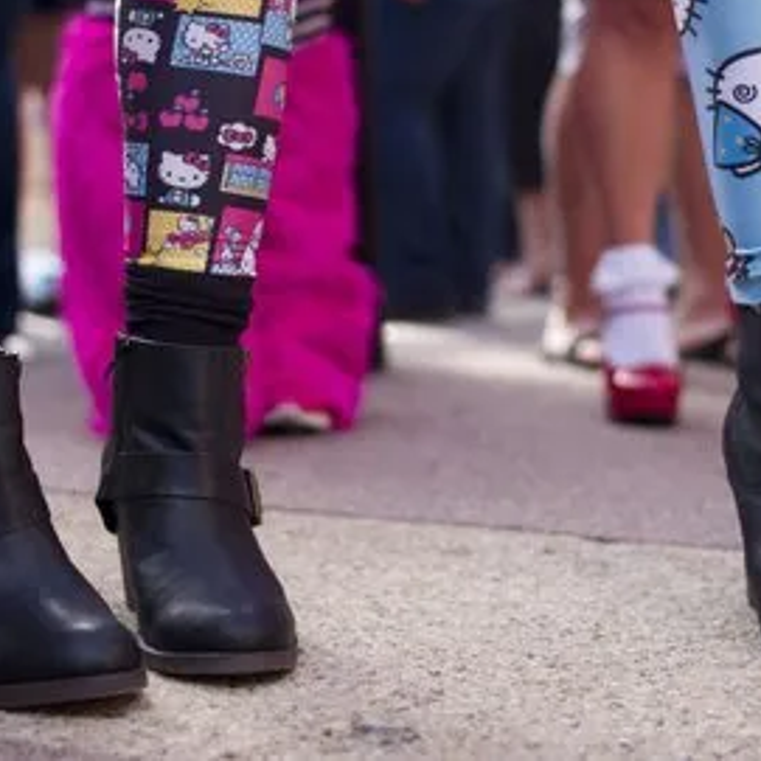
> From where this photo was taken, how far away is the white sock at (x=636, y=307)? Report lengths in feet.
8.4 feet
